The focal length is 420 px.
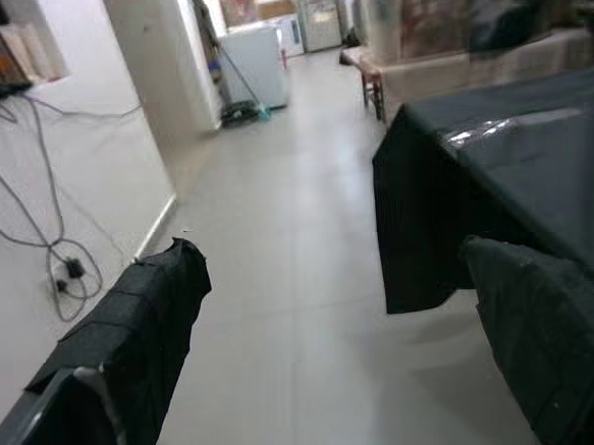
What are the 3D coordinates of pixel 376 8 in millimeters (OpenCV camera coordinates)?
(209, -563, 1068)

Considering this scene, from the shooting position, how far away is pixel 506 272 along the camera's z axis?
84mm

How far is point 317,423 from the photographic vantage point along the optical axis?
1.010 meters

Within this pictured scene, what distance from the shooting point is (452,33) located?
1057mm

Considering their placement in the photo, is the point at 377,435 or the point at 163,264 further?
the point at 377,435

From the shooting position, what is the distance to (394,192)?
82.4 cm

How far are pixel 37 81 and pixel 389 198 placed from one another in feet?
4.010

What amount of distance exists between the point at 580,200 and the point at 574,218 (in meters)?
0.035

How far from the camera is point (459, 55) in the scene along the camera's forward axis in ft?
3.498

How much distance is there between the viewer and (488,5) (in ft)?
3.306

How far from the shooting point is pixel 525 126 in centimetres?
54.6

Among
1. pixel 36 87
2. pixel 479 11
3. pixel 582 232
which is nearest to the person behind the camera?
pixel 582 232

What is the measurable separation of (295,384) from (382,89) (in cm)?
83.1

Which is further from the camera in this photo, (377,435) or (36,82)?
(36,82)

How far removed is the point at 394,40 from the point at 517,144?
0.699m

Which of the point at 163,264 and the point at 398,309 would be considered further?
the point at 398,309

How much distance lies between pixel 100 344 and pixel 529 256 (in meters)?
0.079

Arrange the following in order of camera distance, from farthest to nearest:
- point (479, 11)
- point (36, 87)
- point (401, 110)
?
point (36, 87) → point (479, 11) → point (401, 110)

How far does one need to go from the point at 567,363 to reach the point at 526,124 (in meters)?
0.579

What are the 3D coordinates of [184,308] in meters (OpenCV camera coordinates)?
(-0.025, 0.019, 0.092)

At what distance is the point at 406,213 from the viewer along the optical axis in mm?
833

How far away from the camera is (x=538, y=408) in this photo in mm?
74

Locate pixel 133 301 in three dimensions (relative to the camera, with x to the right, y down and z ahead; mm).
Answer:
(-29, 14, 74)
